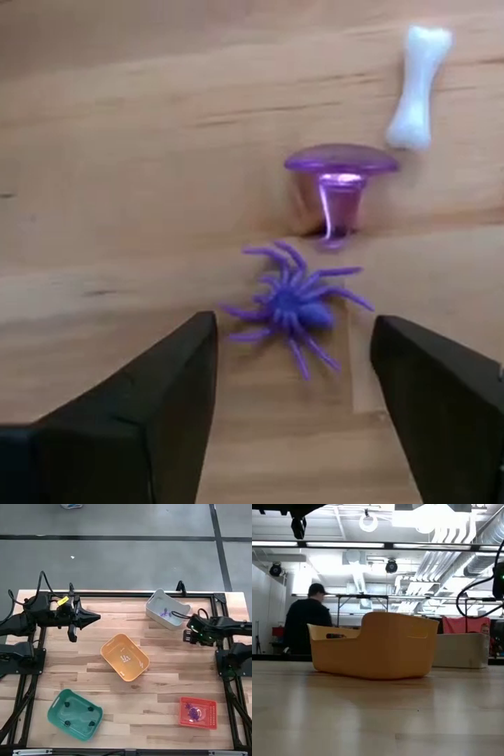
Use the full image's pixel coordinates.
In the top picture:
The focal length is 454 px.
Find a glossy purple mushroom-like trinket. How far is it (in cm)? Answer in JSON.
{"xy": [336, 178], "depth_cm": 9.7}
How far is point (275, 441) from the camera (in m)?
0.114
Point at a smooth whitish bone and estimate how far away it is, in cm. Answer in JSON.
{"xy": [419, 86], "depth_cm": 9.4}
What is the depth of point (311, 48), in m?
0.097
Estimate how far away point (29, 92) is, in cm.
10.6
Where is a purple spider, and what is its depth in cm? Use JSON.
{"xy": [291, 304], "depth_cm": 10.7}
